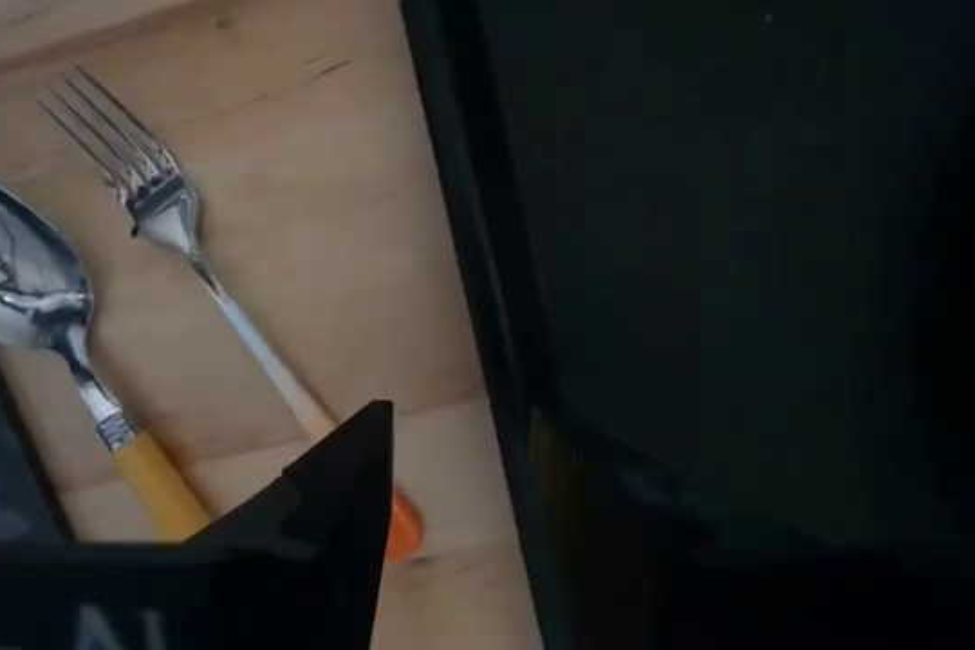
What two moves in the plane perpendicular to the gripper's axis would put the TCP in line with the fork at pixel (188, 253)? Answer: Adjust 0.079 metres to the left and 0.017 metres up.
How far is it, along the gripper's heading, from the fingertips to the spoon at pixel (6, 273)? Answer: Still 0.070 metres.
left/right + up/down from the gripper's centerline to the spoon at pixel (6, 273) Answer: Shift 0.132 metres to the left and 0.013 metres up.
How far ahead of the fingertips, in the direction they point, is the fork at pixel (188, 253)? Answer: About 0.076 metres along the axis.
